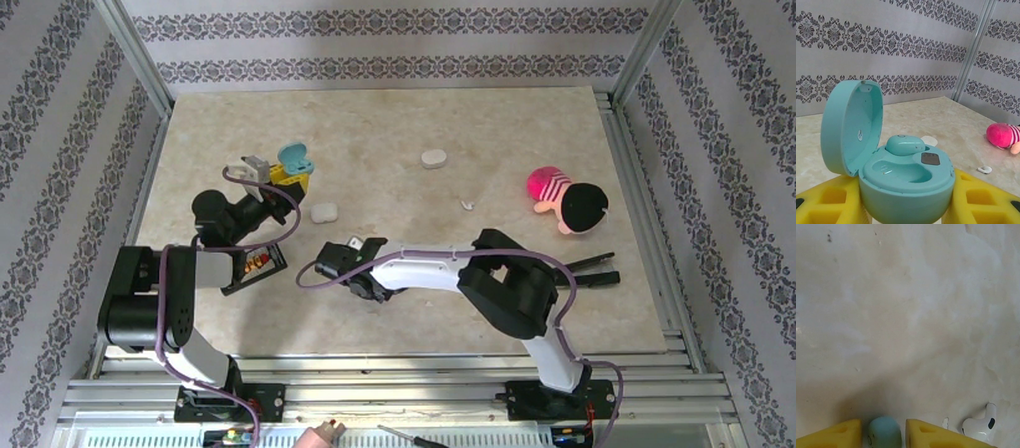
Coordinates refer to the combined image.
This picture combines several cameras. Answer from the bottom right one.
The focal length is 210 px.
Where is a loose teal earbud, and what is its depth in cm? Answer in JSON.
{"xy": [884, 439], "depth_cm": 8.7}
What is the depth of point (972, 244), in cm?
10.2
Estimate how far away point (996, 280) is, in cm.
11.8
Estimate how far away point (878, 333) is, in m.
0.09
